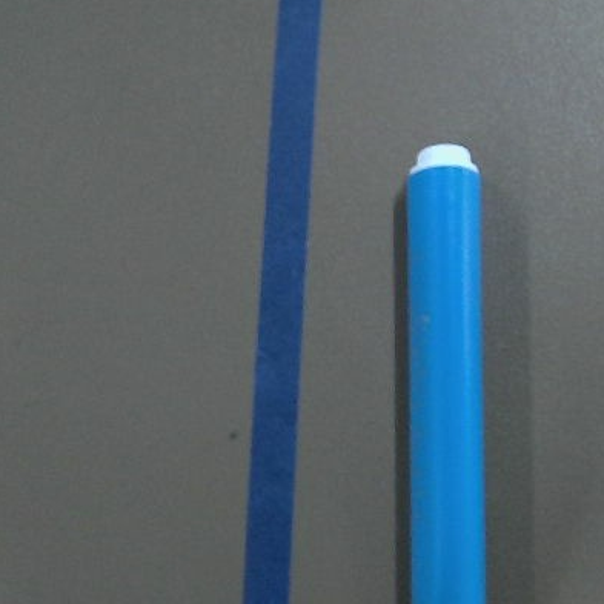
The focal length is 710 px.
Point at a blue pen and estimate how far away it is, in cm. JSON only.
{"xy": [443, 185], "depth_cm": 15.0}
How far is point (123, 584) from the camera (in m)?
0.154
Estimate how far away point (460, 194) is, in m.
0.150
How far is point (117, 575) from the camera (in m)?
0.154
